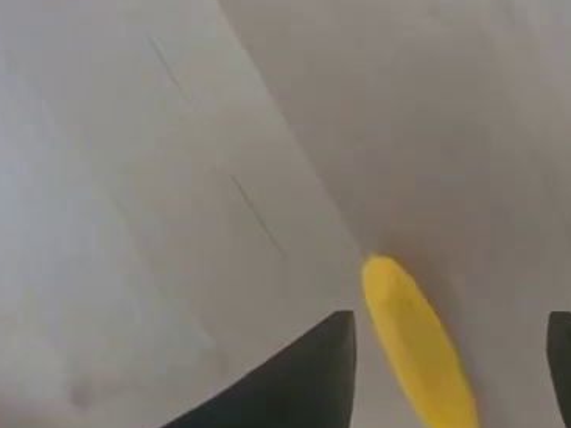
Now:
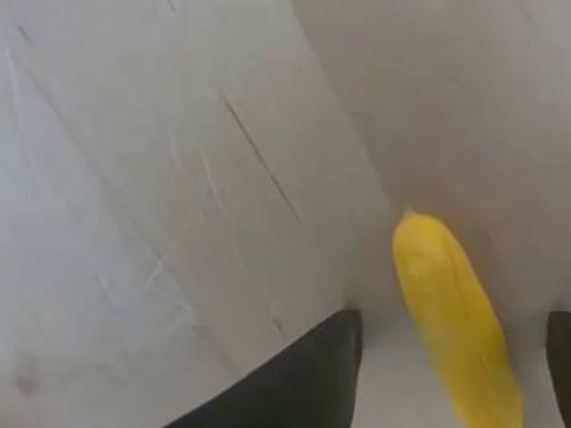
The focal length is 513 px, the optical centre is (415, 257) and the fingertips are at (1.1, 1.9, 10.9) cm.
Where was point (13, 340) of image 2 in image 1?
[63, 362]
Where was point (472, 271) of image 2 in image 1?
[425, 300]
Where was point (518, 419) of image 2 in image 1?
[474, 424]
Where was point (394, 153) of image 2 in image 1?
[361, 207]
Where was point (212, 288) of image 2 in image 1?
[224, 320]
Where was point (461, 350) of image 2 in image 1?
[419, 363]
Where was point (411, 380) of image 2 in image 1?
[381, 390]
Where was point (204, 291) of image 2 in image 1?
[218, 323]
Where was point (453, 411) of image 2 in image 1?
[417, 418]
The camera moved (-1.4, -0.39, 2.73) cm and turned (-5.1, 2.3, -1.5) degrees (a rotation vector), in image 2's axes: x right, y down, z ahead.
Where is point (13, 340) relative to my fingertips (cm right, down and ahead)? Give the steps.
Match in image 1: (63, 362)
Lens distortion: small
With the camera's turn undone = (63, 362) rotated by (5.1, -2.3, 1.5) degrees = (35, 308)
Shift in y = 308 − 340 = -32 px
Pixels from centre = 308 − 257 = 51 px
Depth = (focal length × move down − pixels from centre × move ahead) ÷ shift = (513 × (-0.39) − 51 × 2.73) ÷ (-32) = (-200.07 − 139.23) ÷ (-32) = -339.3 ÷ (-32) = 10.6 cm
Right of the camera ≈ -8.5 cm
Down from the camera ≈ 1.7 cm
Offset = (right, down, depth) − fingertips = (-8.5, 1.7, 10.6) − (1.1, 1.9, 10.9) = (-9.6, -0.2, -0.3) cm
Between the fingers? no
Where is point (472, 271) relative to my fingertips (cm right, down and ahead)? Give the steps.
Match in image 1: (425, 300)
Lens distortion: small
With the camera's turn undone = (425, 300) rotated by (5.1, -2.3, 1.5) degrees = (404, 254)
Shift in x = 404 − 472 = -68 px
Pixels from centre = 404 − 415 = -11 px
Depth = (focal length × move right − pixels from centre × move ahead) ÷ shift = (513 × (-1.4) − (-11) × 2.73) ÷ (-68) = (-718.2 − (-30.03)) ÷ (-68) = -688.17 ÷ (-68) = 10.1 cm
Right of the camera = (x − centre x) × depth ÷ focal length = (472 − 415) × 10.1 ÷ 513 = 1.1 cm
Down from the camera = (y − centre y) × depth ÷ focal length = (271 − 257) × 10.1 ÷ 513 = 0.3 cm
Offset = (right, down, depth) − fingertips = (1.1, 0.3, 10.1) − (1.1, 1.9, 10.9) = (0.0, -1.6, -0.8) cm
Between the fingers? maybe
